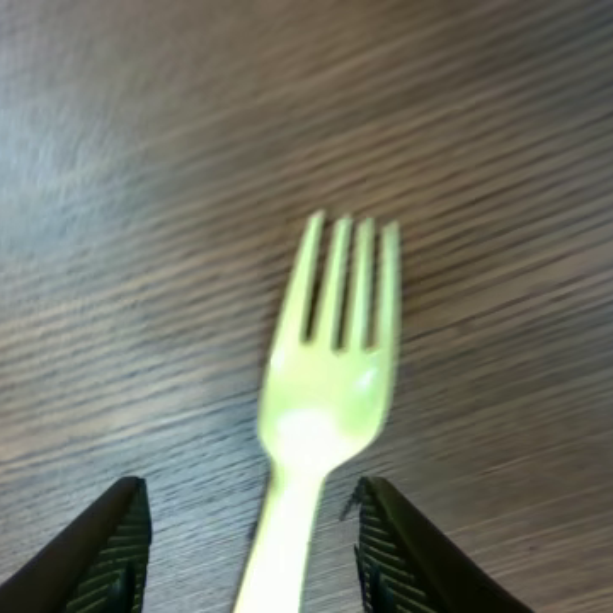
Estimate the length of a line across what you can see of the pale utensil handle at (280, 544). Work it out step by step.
Physical size: about 1.3 cm
Edges: (256, 539), (307, 550)
Apparent size = sqrt((307 - 256)^2 + (550 - 539)^2) = 52 px
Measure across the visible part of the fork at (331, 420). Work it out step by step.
Physical size: about 2.7 cm
Edges: (259, 407), (381, 430)
Apparent size = sqrt((381 - 259)^2 + (430 - 407)^2) = 124 px
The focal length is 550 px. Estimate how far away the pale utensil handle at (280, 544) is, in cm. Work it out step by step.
Depth = focal length * physical size / apparent size = 550 * 1.3 / 52 = 13.8 cm
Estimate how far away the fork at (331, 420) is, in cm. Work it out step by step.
Depth = focal length * physical size / apparent size = 550 * 2.7 / 124 = 12.0 cm
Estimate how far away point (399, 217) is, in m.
0.108
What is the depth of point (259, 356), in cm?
11.9
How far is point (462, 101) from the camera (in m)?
0.100
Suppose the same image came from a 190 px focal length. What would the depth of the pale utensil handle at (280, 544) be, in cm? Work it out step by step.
Depth = focal length * physical size / apparent size = 190 * 1.3 / 52 = 4.8 cm
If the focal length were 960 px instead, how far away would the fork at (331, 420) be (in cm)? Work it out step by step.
Depth = focal length * physical size / apparent size = 960 * 2.7 / 124 = 20.9 cm
